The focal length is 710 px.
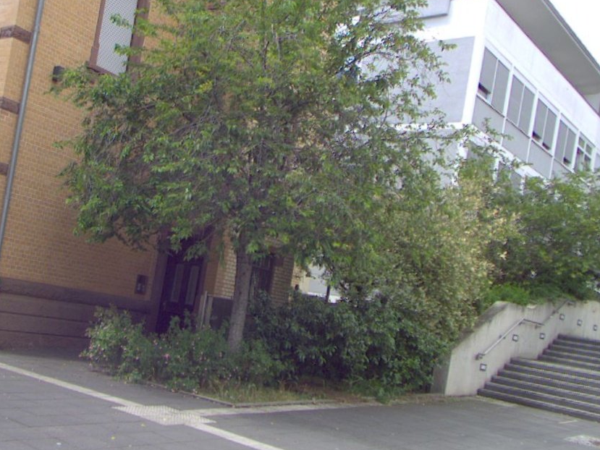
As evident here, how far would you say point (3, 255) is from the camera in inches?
473

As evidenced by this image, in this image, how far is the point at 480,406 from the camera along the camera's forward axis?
14.3 metres

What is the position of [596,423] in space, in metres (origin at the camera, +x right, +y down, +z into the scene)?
(5.44, 3.64, 14.60)

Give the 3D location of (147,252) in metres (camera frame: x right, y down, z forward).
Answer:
(-2.70, 0.45, 12.44)

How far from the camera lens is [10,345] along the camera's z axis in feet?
39.5

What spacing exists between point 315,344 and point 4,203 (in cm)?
588

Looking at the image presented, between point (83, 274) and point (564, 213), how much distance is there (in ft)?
41.6

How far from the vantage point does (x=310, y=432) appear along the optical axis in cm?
863

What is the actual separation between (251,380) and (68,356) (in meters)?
3.45

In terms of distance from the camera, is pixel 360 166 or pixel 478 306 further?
pixel 478 306

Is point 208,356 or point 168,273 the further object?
point 168,273

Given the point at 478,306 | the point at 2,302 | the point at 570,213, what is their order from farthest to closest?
the point at 570,213 > the point at 478,306 > the point at 2,302

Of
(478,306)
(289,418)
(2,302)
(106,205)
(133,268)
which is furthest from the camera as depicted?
(478,306)

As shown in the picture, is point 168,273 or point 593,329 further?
point 593,329

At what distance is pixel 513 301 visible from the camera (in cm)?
1828

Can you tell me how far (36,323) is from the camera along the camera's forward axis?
1259 centimetres

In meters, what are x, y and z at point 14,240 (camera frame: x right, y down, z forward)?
(-5.12, 0.24, 12.19)

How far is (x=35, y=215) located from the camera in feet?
41.3

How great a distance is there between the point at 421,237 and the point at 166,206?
5.20 metres

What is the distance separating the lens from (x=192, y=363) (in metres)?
10.4

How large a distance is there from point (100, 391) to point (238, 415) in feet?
6.14

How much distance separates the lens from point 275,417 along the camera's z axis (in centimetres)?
917

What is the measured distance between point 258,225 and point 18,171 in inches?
198
